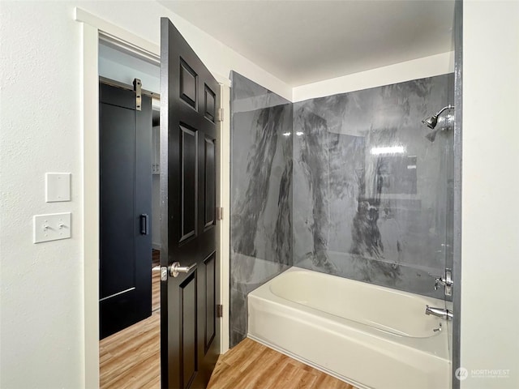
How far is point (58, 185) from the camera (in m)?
1.147
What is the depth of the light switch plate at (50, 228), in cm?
113.6
